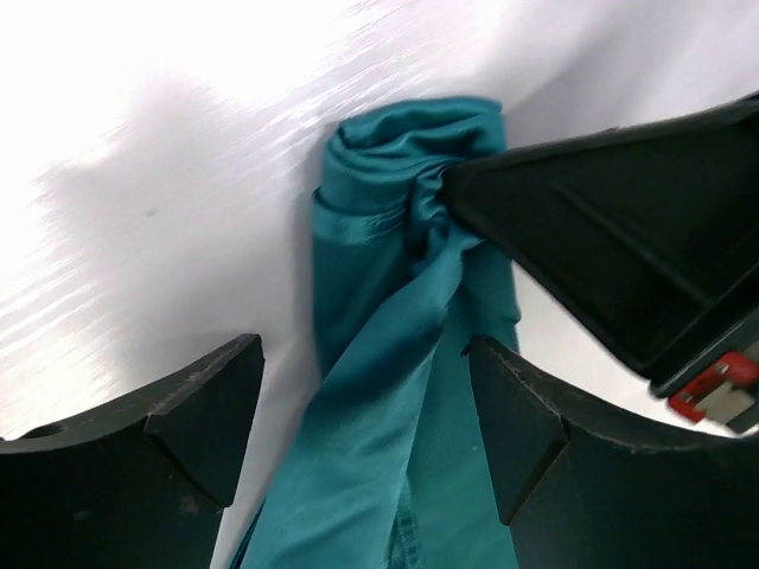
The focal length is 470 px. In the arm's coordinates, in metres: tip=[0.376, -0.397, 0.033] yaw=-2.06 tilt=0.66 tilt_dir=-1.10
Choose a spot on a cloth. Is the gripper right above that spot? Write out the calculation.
Cloth: at (381, 485)
Spot straight below the gripper: (361, 338)
Gap right in the picture: about 0.005 m
Gap up in the picture: about -0.061 m
Picture right, in the arm's axes = (cos(yaw), sin(yaw)) = (cos(-2.06), sin(-2.06)) = (-0.470, -0.883)
Picture up, in the arm's axes = (-sin(yaw), cos(yaw)) = (0.883, -0.470)
Move = gap right * picture right + gap up * picture up = 0.005 * (-0.470, -0.883) + (-0.061) * (0.883, -0.470) = (-0.056, 0.024) m
Target = tip + move = (0.376, -0.397) + (-0.056, 0.024) = (0.320, -0.373) m
Length of the move = sqrt((-0.056)^2 + 0.024^2) = 0.061 m
Lined up (within 0.02 m)? 0.061 >= 0.02, so no
